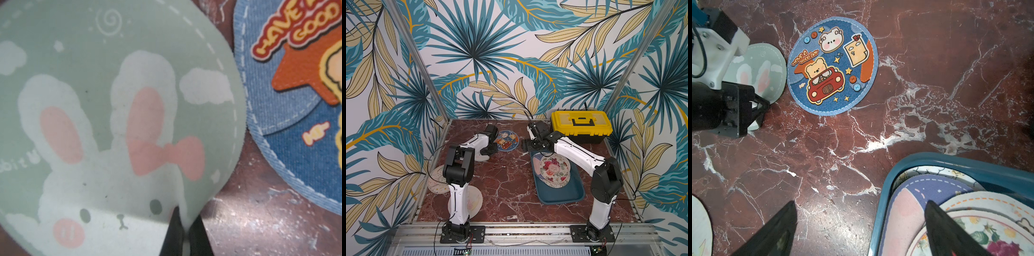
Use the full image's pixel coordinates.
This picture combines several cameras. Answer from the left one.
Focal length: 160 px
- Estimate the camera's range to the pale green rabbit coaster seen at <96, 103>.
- Roughly 91 mm.
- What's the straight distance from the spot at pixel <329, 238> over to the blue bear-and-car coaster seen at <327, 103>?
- About 77 mm apart.
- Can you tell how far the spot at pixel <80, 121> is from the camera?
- Depth: 95 mm.
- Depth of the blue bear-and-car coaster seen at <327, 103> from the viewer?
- I'd estimate 73 mm.
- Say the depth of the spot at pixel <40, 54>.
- 90 mm from the camera.
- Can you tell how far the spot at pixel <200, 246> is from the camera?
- Its depth is about 66 mm.
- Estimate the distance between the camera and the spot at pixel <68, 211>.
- Its depth is about 108 mm.
